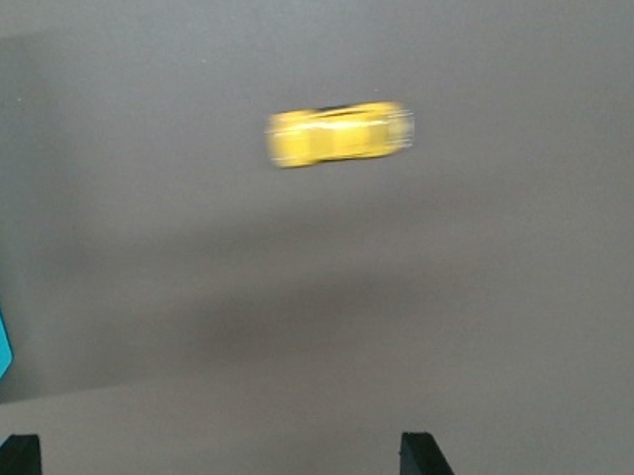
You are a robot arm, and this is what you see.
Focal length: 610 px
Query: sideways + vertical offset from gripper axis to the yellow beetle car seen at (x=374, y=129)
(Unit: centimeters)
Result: right by 10.5 centimeters; up by 10.4 centimeters
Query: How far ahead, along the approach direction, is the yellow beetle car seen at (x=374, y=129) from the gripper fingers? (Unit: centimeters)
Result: roughly 36.6 centimeters
